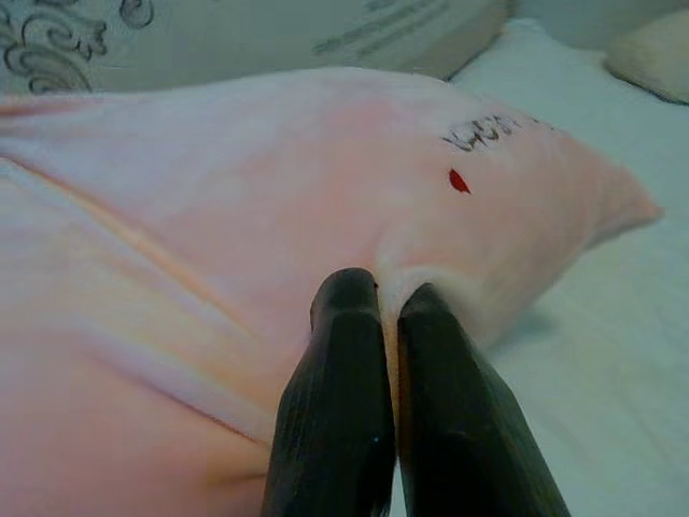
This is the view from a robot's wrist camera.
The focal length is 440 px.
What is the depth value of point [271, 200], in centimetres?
13.8
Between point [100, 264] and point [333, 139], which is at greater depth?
point [333, 139]
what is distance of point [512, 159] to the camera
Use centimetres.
17.7
